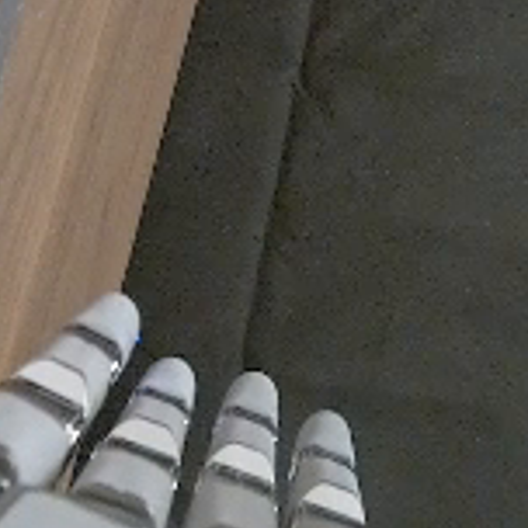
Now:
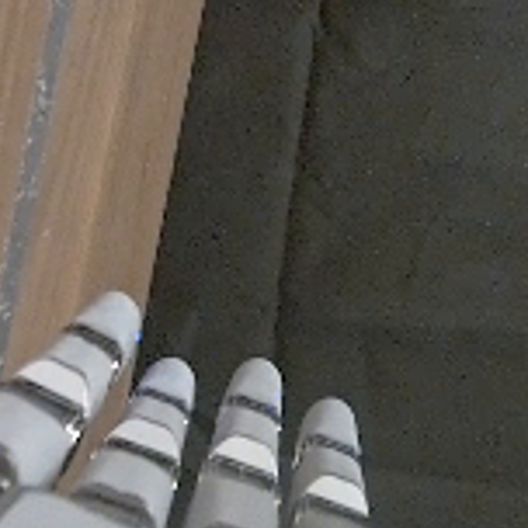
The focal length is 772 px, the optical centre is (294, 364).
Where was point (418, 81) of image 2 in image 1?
[396, 144]
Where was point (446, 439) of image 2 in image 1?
[408, 511]
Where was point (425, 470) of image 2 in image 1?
out of view
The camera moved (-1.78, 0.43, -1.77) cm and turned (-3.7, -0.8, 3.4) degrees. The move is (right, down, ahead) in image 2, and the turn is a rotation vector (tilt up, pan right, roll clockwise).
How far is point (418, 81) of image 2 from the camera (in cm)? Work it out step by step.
Match in image 1: (396, 144)
Lens distortion: small, but non-square pixels can throw off triangulation
Depth by eye ≈ 52.9 cm
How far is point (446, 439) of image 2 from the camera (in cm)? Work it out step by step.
Match in image 1: (408, 511)
Lens distortion: small, but non-square pixels can throw off triangulation
Depth by eye ≈ 53.7 cm
